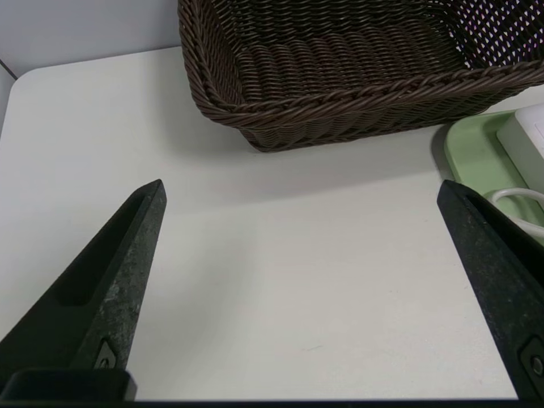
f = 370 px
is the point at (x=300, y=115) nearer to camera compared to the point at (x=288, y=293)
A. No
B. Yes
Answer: B
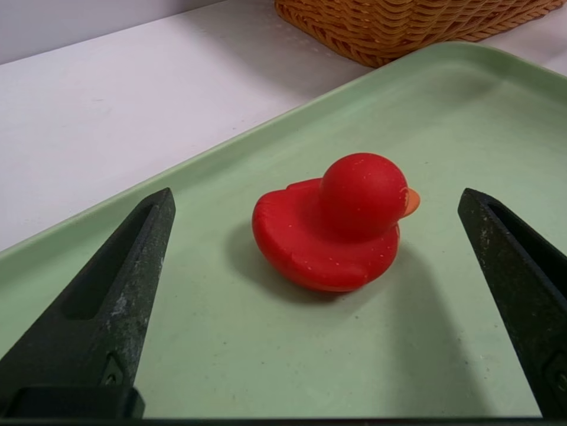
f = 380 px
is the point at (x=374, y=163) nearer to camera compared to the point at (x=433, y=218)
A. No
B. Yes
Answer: B
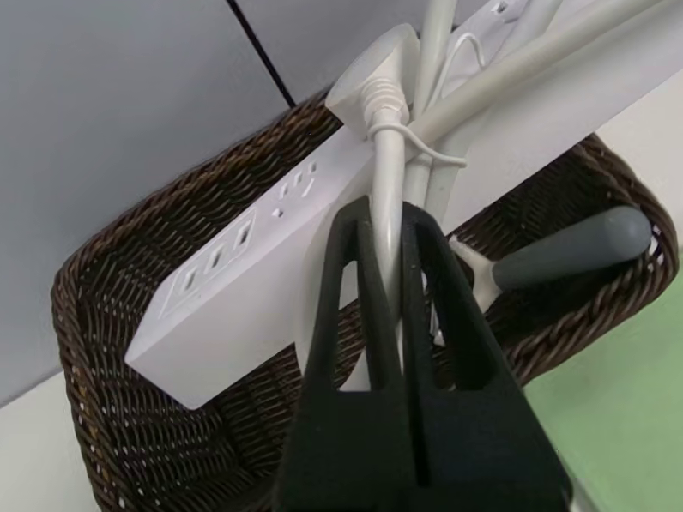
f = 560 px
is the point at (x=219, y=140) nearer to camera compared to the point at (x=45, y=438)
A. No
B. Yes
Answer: B
